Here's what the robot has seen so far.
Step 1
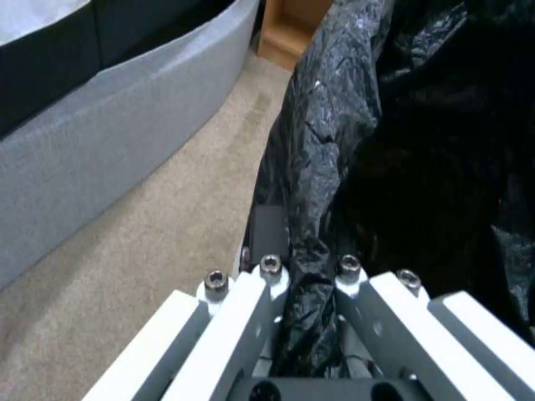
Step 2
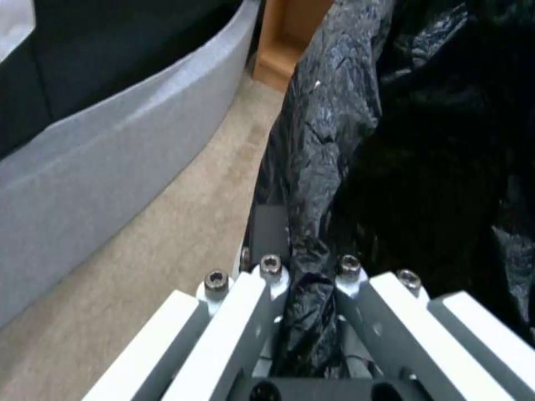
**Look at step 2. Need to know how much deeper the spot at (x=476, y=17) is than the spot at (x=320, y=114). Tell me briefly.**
4 centimeters farther.

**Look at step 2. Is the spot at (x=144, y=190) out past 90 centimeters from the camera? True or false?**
false

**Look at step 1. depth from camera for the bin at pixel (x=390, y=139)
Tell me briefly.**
21 centimeters from the camera.

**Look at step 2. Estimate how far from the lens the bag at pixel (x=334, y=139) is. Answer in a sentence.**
I'd say 11 centimeters.

